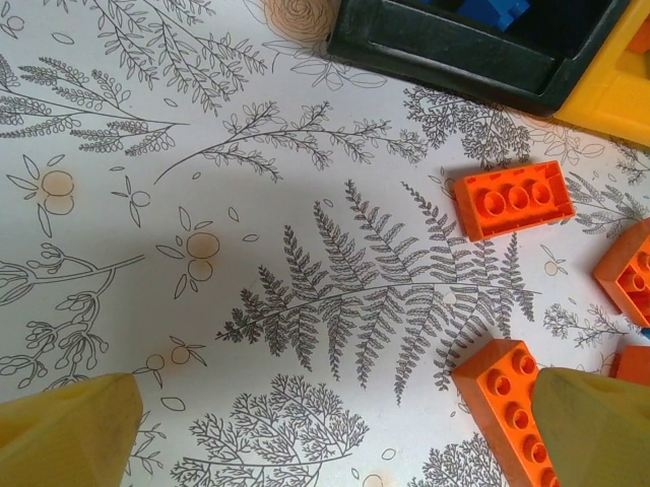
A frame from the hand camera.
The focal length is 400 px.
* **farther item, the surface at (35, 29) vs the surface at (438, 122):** the surface at (438, 122)
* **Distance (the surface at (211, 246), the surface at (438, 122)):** 133 mm
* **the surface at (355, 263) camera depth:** 180 mm
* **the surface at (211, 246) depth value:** 162 mm
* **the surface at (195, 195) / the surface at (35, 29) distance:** 90 mm
